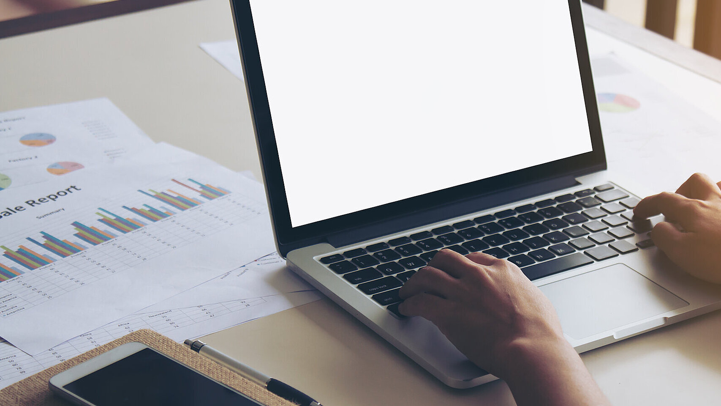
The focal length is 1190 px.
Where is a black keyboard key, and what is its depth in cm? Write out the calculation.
Pixel: (556, 266)
Edge pixels: (525, 274), (590, 259)
Size in the image = √((590 − 525)² + (274 − 259)²) = 67 px
Physical size ≈ 5.0 cm
Distance = focal length × physical size / size in the image = 1190 × 5.0 / 67 = 88.8 cm
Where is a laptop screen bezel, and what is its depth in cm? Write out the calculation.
Pixel: (437, 196)
Edge pixels: (255, 121), (583, 27)
Size in the image = √((583 − 255)² + (121 − 27)²) = 341 px
Physical size ≈ 26.0 cm
Distance = focal length × physical size / size in the image = 1190 × 26.0 / 341 = 90.7 cm
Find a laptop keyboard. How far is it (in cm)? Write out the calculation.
Pixel: (508, 240)
Edge pixels: (333, 271), (647, 220)
Size in the image = √((647 − 333)² + (271 − 220)²) = 318 px
Physical size ≈ 24.2 cm
Distance = focal length × physical size / size in the image = 1190 × 24.2 / 318 = 90.6 cm
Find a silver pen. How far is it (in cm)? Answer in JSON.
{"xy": [261, 379], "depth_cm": 77.2}
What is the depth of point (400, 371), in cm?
80.0
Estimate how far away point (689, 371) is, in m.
0.800
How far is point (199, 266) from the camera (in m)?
0.904
